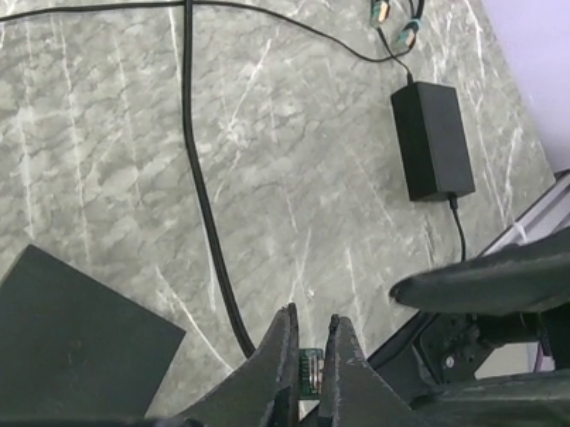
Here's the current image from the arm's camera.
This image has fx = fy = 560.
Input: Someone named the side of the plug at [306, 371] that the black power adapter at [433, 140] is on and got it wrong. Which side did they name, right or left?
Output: left
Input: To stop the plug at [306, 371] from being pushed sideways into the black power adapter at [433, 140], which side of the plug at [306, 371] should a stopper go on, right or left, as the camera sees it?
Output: right
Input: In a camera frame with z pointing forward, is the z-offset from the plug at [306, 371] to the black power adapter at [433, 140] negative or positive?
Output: positive
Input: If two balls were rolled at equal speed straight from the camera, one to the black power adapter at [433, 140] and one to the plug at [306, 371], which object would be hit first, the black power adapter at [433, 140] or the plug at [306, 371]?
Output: the plug
